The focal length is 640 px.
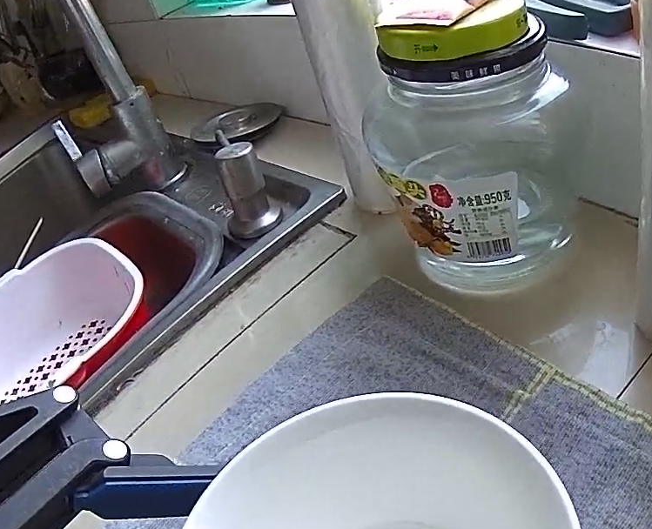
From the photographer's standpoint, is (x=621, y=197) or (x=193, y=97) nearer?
(x=621, y=197)

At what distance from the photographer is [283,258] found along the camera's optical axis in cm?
42.8

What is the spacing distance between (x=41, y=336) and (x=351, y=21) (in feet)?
1.225

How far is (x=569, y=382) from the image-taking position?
0.929ft

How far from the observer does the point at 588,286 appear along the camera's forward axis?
330 millimetres

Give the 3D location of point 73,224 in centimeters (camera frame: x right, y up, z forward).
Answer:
(-34.0, 6.7, 83.3)

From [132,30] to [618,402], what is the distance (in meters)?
0.705

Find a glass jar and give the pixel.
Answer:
(467, 163)

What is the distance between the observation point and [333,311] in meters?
0.374

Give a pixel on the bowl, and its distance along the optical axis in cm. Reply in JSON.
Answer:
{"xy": [406, 512], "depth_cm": 15.4}

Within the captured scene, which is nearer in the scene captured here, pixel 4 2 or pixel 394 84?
pixel 394 84

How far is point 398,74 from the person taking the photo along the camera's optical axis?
0.297 metres

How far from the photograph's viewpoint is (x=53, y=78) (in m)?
0.810

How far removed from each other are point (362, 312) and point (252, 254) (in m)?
0.102

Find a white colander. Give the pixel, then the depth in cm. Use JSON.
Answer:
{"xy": [41, 330], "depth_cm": 53.7}

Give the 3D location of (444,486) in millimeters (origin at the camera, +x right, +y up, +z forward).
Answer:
(29, -54, 149)

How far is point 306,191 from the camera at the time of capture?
18.61 inches

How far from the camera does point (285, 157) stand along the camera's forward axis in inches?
20.98

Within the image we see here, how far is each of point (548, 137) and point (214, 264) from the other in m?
0.249
